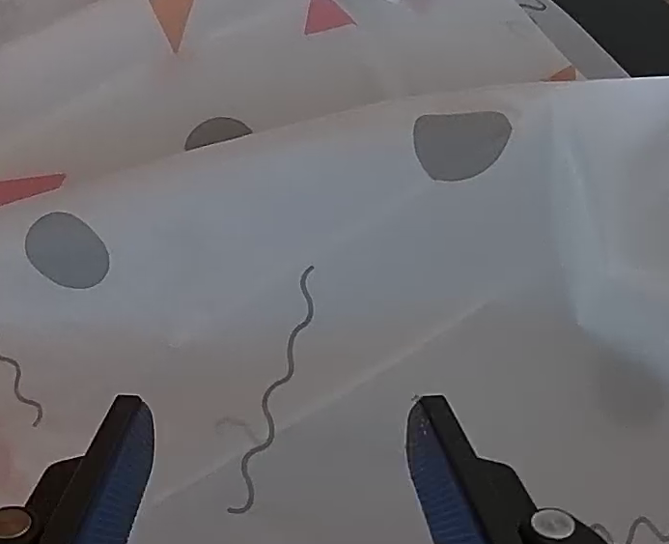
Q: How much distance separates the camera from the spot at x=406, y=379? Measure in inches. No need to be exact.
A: Approx. 7 in
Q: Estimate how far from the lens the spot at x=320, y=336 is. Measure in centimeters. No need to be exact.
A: Approx. 19 cm
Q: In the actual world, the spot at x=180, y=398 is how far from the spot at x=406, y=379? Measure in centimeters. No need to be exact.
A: Approx. 7 cm
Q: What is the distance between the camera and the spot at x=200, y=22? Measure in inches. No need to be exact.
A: Approx. 10 in
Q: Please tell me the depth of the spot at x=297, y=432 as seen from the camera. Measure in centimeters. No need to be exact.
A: Approx. 18 cm
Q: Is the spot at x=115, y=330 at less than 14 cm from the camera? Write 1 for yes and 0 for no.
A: 0
